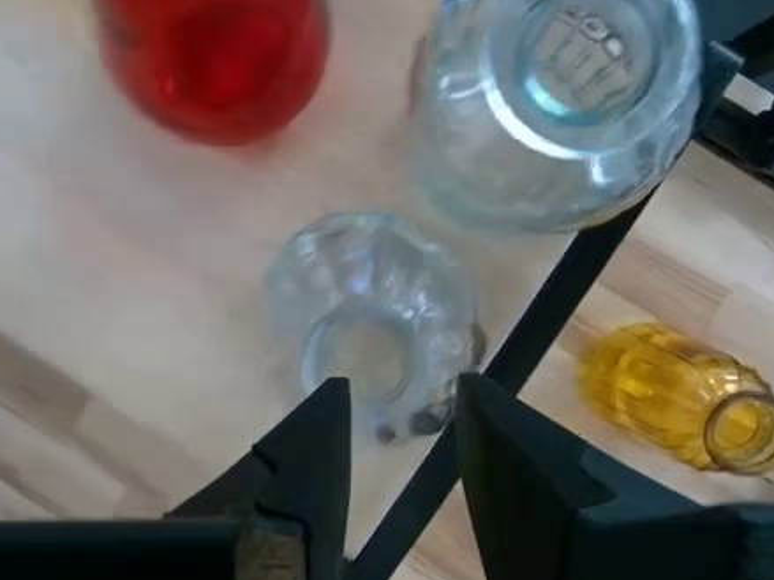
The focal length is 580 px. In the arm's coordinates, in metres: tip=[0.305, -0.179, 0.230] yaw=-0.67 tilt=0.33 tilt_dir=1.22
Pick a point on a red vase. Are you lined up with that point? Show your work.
Red vase: at (210, 46)
Going straight down, the gripper lands at: (408, 344)
Offset right in the image ≈ -0.052 m
Offset up in the image ≈ 0.085 m
Image right, in the arm's axes = (cos(yaw), sin(yaw)) = (cos(-0.67), sin(-0.67)) = (0.784, -0.621)
Image up, in the arm's axes = (-sin(yaw), cos(yaw)) = (0.621, 0.784)
Move = offset right × image right + offset up × image up = -0.052 × (0.784, -0.621) + 0.085 × (0.621, 0.784) = (0.012, 0.099) m
Target = tip + move = (0.305, -0.179) + (0.012, 0.099) = (0.317, -0.080) m
Distance to move = √(0.012² + 0.099²) = 0.100 m
Lined up (within 0.02 m)? 0.100 ≥ 0.02, so no
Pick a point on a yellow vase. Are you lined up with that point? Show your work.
Yellow vase: at (669, 388)
Going straight down, the gripper lands at: (408, 344)
Offset right in the image ≈ 0.118 m
Offset up in the image ≈ -0.026 m
Image right, in the arm's axes = (cos(yaw), sin(yaw)) = (cos(-0.67), sin(-0.67)) = (0.784, -0.621)
Image up, in the arm's axes = (-sin(yaw), cos(yaw)) = (0.621, 0.784)
Move = offset right × image right + offset up × image up = 0.118 × (0.784, -0.621) + (-0.026) × (0.621, 0.784) = (0.076, -0.094) m
Target = tip + move = (0.305, -0.179) + (0.076, -0.094) = (0.381, -0.273) m
Distance to move = √(0.076² + (-0.094)²) = 0.121 m
Lined up (within 0.02 m)? 0.121 ≥ 0.02, so no
